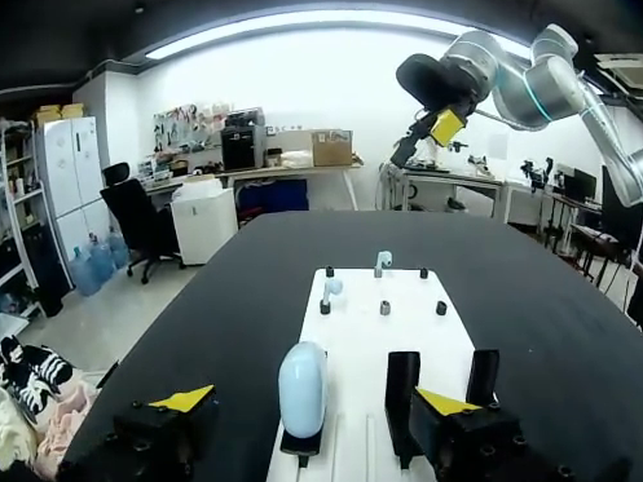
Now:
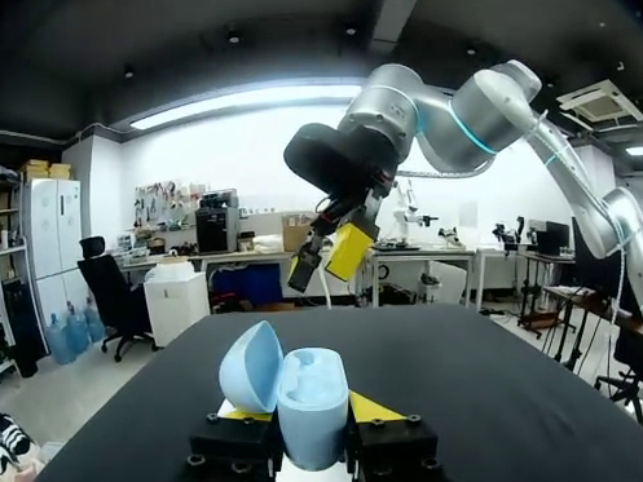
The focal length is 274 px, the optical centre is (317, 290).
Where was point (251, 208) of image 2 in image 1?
[277, 126]
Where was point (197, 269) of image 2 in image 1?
[224, 185]
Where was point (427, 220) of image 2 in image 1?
[457, 146]
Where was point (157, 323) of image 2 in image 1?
[185, 241]
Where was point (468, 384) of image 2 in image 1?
[519, 277]
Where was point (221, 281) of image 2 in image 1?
[248, 197]
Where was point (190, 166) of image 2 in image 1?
[212, 87]
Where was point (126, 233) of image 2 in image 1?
[146, 159]
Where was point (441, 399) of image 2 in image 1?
[501, 283]
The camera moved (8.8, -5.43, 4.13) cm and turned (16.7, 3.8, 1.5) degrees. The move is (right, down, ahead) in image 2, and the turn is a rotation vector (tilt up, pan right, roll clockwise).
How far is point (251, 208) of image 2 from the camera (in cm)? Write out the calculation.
Match in image 1: (277, 126)
Lens distortion: too large to triangulate
Depth by eye: about 298.4 cm
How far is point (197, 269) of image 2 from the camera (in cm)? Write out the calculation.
Match in image 1: (224, 185)
Lens distortion: too large to triangulate
Depth by eye: about 267.6 cm
